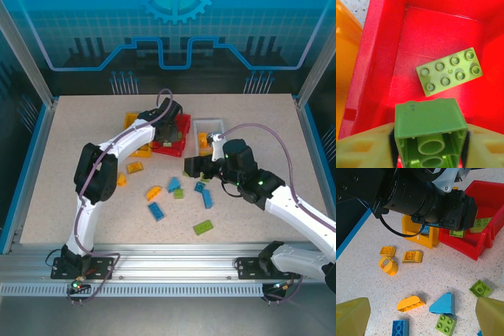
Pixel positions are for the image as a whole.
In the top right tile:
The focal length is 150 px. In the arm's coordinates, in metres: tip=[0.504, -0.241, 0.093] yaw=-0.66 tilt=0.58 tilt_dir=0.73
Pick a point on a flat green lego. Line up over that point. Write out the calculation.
Flat green lego: pixel (450, 71)
Going straight down, the gripper lands at: (429, 131)
Offset right in the picture ≈ 0.026 m
Offset up in the picture ≈ 0.044 m
Picture right, in the arm's axes = (cos(yaw), sin(yaw)) = (cos(-0.66), sin(-0.66)) = (0.790, -0.613)
Picture up, in the arm's axes = (-sin(yaw), cos(yaw)) = (0.613, 0.790)
Move = offset right · picture right + offset up · picture up = 0.026 · (0.790, -0.613) + 0.044 · (0.613, 0.790) = (0.048, 0.019) m
New position = tip + move = (0.504, -0.241) + (0.048, 0.019) = (0.552, -0.222) m
Length of the move = √(0.048² + 0.019²) = 0.052 m
Already lined up (within 0.02 m)? 0.052 ≥ 0.02, so no
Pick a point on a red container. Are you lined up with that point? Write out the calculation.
Red container: pixel (381, 40)
Going straight down, the gripper lands at: (429, 131)
Offset right in the picture ≈ -0.032 m
Offset up in the picture ≈ 0.060 m
Picture right, in the arm's axes = (cos(yaw), sin(yaw)) = (cos(-0.66), sin(-0.66)) = (0.790, -0.613)
Picture up, in the arm's axes = (-sin(yaw), cos(yaw)) = (0.613, 0.790)
Move = offset right · picture right + offset up · picture up = -0.032 · (0.790, -0.613) + 0.060 · (0.613, 0.790) = (0.011, 0.067) m
New position = tip + move = (0.504, -0.241) + (0.011, 0.067) = (0.515, -0.174) m
Length of the move = √(0.011² + 0.067²) = 0.068 m
Lined up (within 0.02 m)? 0.068 ≥ 0.02, so no
